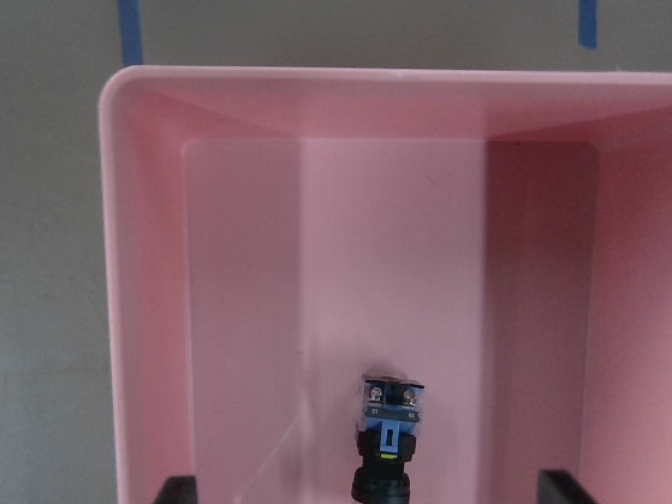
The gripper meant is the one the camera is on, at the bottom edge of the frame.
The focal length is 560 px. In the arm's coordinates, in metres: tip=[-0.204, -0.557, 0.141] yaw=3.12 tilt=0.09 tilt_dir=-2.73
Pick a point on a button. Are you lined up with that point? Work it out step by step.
Button: at (382, 469)
Spot straight below the gripper: (325, 376)
Gap right in the image ≈ 0.025 m
Gap up in the image ≈ -0.037 m
Image right, in the arm's axes = (cos(yaw), sin(yaw)) = (cos(3.12), sin(3.12)) = (-1.000, 0.022)
Image up, in the arm's axes = (-sin(yaw), cos(yaw)) = (-0.022, -1.000)
Move = gap right × image right + gap up × image up = 0.025 × (-1.000, 0.022) + (-0.037) × (-0.022, -1.000) = (-0.024, 0.038) m
Goal = tip + move = (-0.204, -0.557) + (-0.024, 0.038) = (-0.228, -0.519) m
Length of the move = √((-0.024)² + 0.038²) = 0.045 m
Lined up (within 0.02 m)? 0.045 ≥ 0.02, so no
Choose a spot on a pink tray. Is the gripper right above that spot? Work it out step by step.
Pink tray: at (117, 307)
Spot straight below the gripper: (325, 376)
Gap right in the image ≈ -0.078 m
Gap up in the image ≈ 0.049 m
Image right, in the arm's axes = (cos(yaw), sin(yaw)) = (cos(3.12), sin(3.12)) = (-1.000, 0.022)
Image up, in the arm's axes = (-sin(yaw), cos(yaw)) = (-0.022, -1.000)
Move = gap right × image right + gap up × image up = -0.078 × (-1.000, 0.022) + 0.049 × (-0.022, -1.000) = (0.077, -0.051) m
Goal = tip + move = (-0.204, -0.557) + (0.077, -0.051) = (-0.127, -0.608) m
Length of the move = √(0.077² + (-0.051)²) = 0.092 m
Lined up (within 0.02 m)? 0.092 ≥ 0.02, so no
